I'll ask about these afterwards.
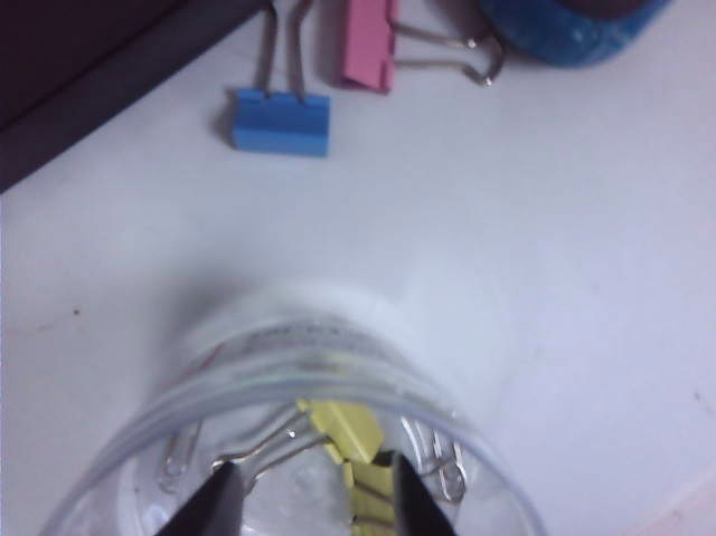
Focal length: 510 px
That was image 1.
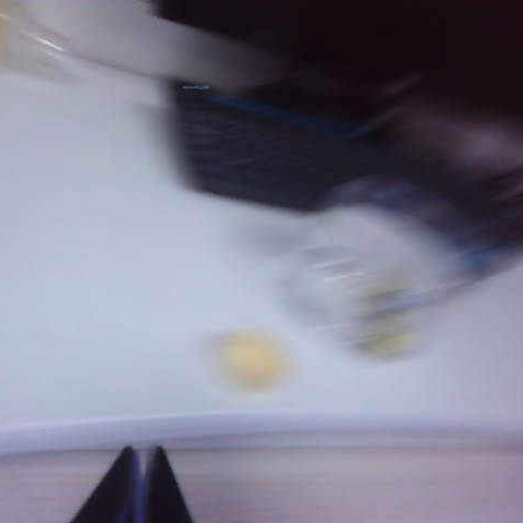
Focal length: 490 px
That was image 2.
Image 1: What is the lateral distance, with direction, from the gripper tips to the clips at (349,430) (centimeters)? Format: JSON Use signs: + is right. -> {"right_cm": 0.4}
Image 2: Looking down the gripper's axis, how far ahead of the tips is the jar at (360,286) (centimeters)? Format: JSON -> {"answer_cm": 24.2}
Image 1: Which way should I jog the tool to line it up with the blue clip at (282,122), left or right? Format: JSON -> {"answer": "left"}
